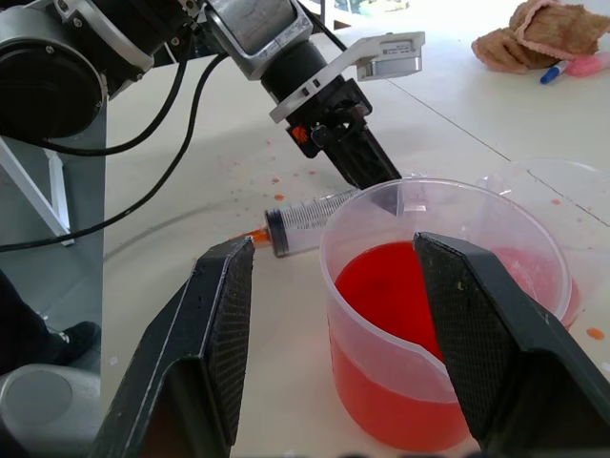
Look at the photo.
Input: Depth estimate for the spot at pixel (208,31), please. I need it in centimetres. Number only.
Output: 23.9
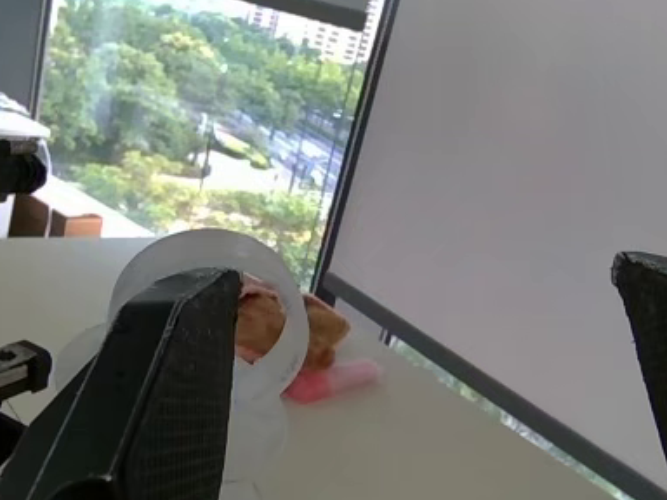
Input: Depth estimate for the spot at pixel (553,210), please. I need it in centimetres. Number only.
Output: 69.7
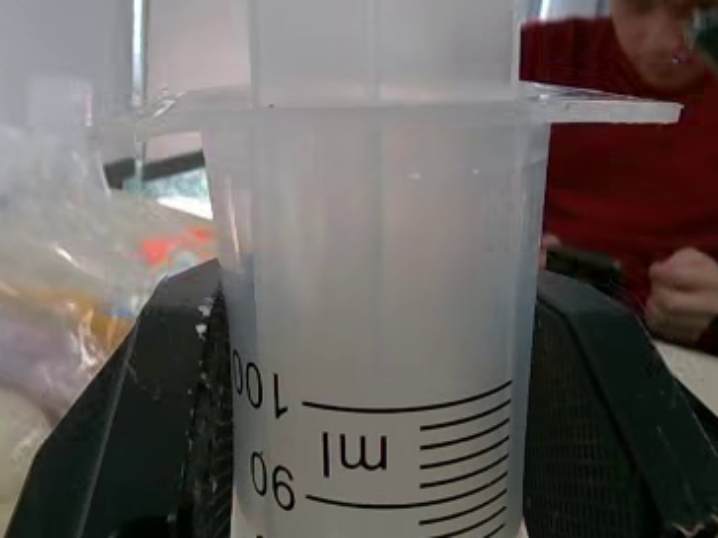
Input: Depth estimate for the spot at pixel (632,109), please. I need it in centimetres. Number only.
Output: 8.8
